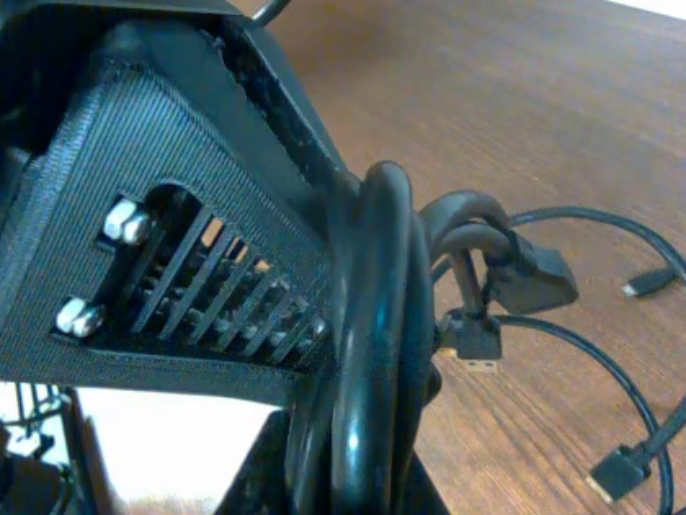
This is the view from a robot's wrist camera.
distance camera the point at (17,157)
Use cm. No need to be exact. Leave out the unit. 7
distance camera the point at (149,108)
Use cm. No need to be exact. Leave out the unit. 7
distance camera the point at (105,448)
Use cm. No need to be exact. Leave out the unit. 54
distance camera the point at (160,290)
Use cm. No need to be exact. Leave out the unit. 9
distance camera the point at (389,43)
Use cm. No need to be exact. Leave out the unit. 72
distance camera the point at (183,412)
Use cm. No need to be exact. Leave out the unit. 52
